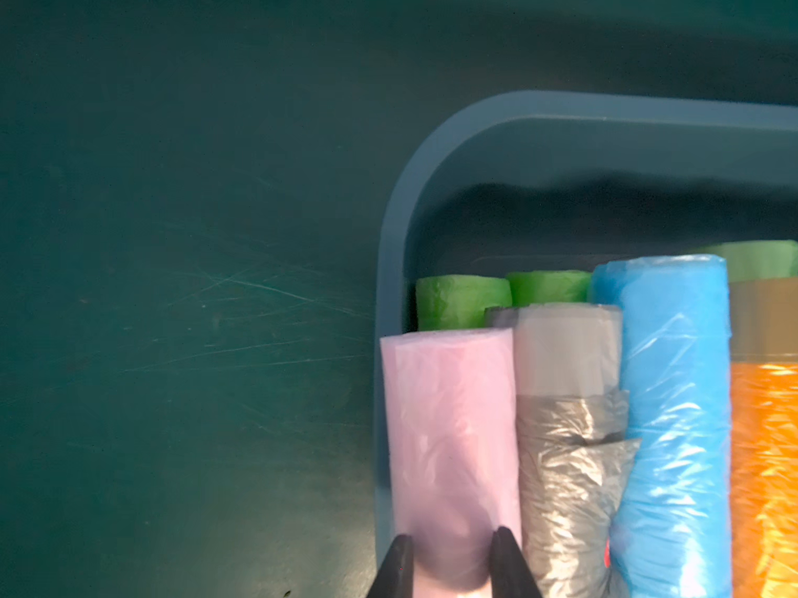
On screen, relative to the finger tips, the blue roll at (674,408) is higher.
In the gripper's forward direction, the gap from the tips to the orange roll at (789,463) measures 2.6 cm.
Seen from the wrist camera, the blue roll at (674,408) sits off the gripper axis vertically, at 1.9 cm up.
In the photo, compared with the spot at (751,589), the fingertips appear higher.
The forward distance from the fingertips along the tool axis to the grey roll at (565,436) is 1.9 cm.
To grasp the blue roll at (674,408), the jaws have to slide right.
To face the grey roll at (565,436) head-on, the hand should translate 3.5 cm to the right and 1.7 cm up.
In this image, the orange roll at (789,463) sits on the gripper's right.
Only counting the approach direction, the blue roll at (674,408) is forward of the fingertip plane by 2.8 cm.
